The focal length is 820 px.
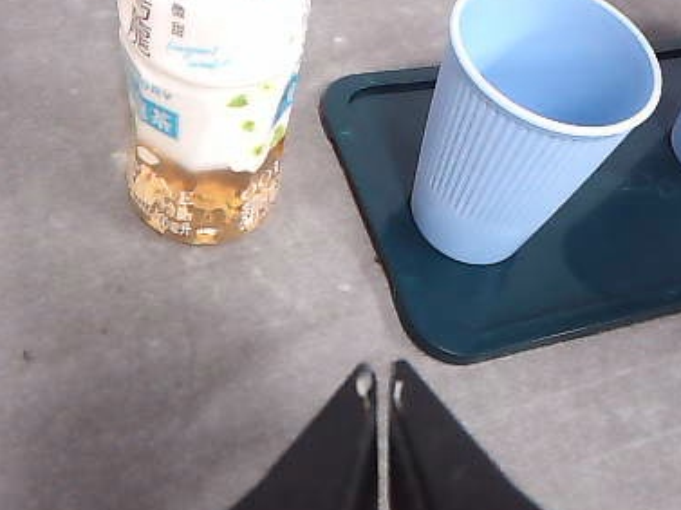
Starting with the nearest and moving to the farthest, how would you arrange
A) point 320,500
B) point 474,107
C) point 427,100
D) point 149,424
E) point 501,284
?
point 320,500, point 474,107, point 149,424, point 501,284, point 427,100

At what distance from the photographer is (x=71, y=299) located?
1.079ft

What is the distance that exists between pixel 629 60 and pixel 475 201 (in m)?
0.08

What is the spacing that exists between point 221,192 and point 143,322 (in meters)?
0.06

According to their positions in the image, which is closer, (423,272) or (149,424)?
(149,424)

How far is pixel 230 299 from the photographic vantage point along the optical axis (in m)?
0.34

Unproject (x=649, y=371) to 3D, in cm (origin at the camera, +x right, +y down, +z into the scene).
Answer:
(13.4, 5.1, 35.6)

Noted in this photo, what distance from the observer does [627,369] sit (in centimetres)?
35.5

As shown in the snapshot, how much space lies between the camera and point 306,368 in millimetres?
329

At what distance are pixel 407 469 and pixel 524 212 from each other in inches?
9.42

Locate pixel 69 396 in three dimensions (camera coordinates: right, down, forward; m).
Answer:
(-0.098, 0.051, 0.310)

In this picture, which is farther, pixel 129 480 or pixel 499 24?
pixel 499 24

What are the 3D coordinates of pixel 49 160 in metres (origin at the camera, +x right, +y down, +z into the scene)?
(-0.125, -0.041, 0.360)

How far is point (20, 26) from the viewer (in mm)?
397

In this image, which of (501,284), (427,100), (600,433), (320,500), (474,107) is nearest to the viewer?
(320,500)

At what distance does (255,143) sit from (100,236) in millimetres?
87

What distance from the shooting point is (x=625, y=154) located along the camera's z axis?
418 millimetres

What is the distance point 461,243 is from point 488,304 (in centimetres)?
2.9

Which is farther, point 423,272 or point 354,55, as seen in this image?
point 354,55

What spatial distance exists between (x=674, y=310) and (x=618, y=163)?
8.5 centimetres

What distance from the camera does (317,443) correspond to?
0.10 metres

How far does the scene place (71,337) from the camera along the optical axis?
0.32 m

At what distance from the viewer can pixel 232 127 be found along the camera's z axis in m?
0.29
